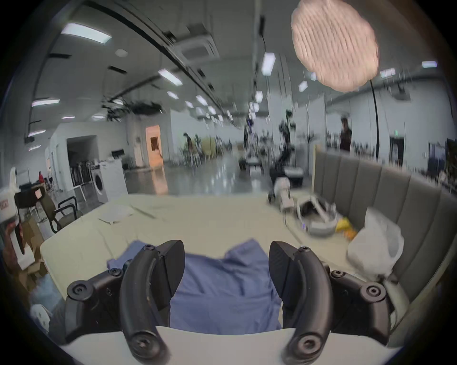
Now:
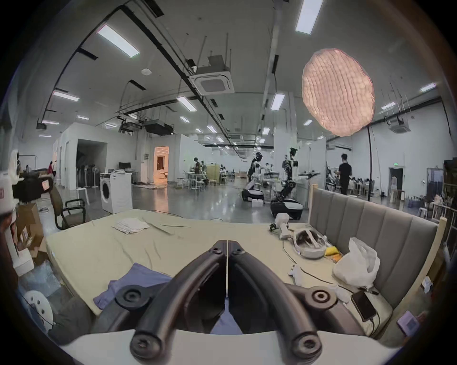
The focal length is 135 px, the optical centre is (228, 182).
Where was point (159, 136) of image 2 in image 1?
[148, 116]
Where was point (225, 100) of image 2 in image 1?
[212, 69]
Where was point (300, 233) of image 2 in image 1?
[304, 204]
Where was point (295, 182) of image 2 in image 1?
[294, 147]
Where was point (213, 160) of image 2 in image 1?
[208, 133]
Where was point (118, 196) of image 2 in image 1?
[111, 186]
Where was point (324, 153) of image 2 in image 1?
[323, 115]
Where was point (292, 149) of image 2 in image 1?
[288, 111]
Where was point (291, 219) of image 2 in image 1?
[292, 186]
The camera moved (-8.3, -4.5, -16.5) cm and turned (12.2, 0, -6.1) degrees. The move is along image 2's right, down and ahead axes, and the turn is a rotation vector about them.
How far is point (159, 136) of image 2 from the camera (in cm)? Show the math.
Same point in image 1: (148, 116)
Lens distortion: too large to triangulate
Estimated depth ~ 732.9 cm
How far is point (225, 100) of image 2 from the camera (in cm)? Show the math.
Same point in image 1: (212, 69)
Lens distortion: too large to triangulate
Estimated depth ~ 692.1 cm
